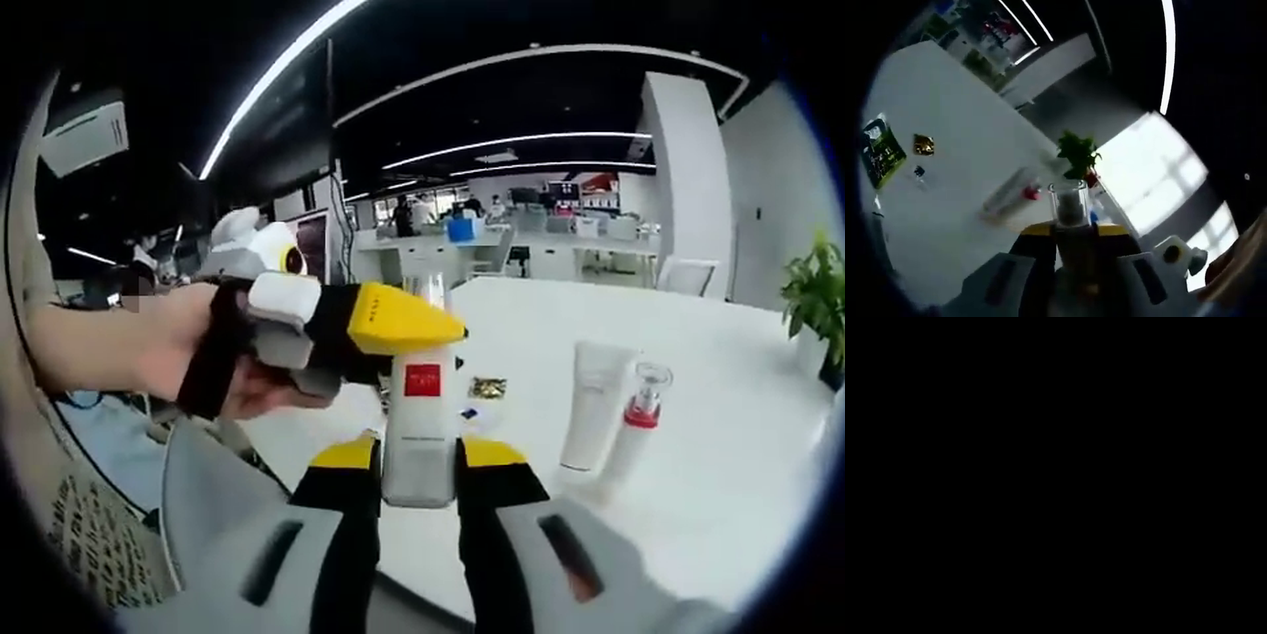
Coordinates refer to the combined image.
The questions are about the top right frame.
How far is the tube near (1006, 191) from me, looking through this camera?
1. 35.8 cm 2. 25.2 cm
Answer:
2. 25.2 cm
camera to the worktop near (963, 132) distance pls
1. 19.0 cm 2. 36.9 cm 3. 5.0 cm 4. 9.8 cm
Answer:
2. 36.9 cm
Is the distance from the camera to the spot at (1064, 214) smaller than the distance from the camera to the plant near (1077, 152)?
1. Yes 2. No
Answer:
1. Yes
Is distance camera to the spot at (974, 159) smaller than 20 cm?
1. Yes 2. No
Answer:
2. No
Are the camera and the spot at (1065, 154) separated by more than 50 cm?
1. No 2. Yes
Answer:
2. Yes
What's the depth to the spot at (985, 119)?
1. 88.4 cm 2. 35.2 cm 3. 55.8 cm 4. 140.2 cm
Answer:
3. 55.8 cm
